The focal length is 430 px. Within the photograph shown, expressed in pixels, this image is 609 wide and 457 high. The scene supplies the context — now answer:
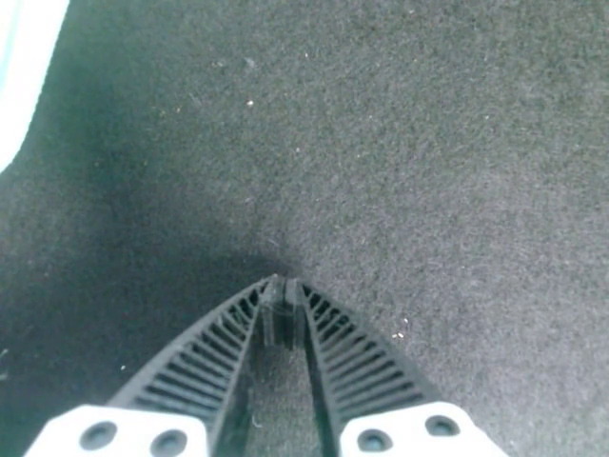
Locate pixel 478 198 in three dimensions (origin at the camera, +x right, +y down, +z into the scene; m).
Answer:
(0.057, -0.011, 0.150)

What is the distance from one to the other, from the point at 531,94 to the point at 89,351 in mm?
176

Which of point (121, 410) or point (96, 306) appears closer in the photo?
point (121, 410)

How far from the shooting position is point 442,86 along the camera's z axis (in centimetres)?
15.4

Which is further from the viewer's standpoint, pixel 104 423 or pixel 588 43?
pixel 588 43

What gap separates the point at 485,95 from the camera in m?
0.154

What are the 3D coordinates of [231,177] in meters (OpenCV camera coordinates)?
(-0.029, -0.018, 0.149)

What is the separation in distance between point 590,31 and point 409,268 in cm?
10.9

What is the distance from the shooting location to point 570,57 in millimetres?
155

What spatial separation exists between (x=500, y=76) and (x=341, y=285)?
3.70 inches

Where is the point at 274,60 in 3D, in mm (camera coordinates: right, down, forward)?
(-14, -60, 154)

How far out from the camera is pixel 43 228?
0.147m

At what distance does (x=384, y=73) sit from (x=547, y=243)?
0.082 meters

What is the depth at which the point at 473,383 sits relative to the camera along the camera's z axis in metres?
0.145

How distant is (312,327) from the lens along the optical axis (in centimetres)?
11.1

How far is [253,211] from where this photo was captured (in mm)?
148

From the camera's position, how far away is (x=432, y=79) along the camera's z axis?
0.154m

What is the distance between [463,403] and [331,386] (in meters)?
0.075

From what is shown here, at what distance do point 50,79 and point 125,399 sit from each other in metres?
0.123

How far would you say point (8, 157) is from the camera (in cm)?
14.9
